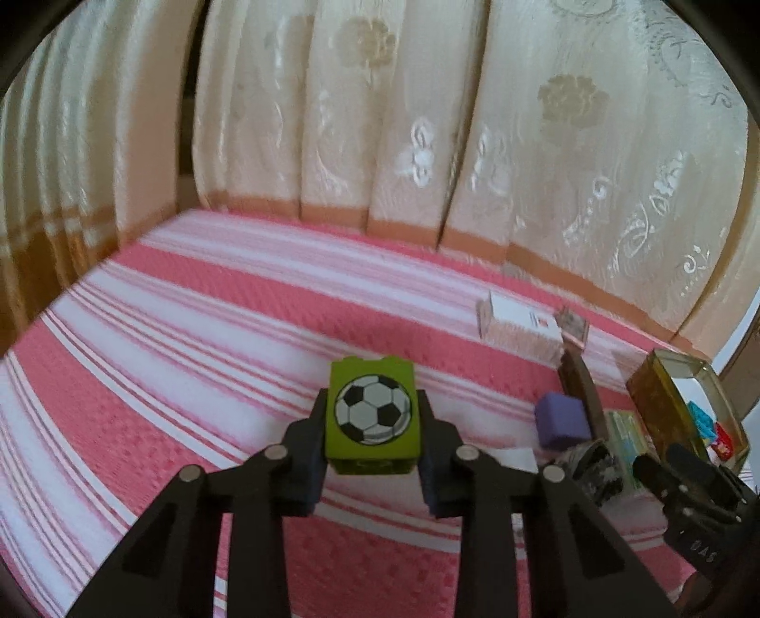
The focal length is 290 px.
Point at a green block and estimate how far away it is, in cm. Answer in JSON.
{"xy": [373, 412], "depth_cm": 9.3}
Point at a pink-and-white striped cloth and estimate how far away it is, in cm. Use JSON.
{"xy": [202, 340], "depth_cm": 18.2}
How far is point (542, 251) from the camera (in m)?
0.336
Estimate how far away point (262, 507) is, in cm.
5.4
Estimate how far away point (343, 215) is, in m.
0.361
